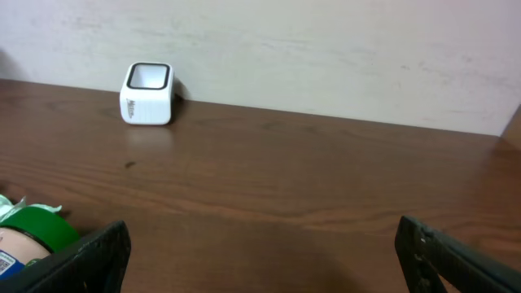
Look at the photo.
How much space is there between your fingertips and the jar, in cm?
20.9

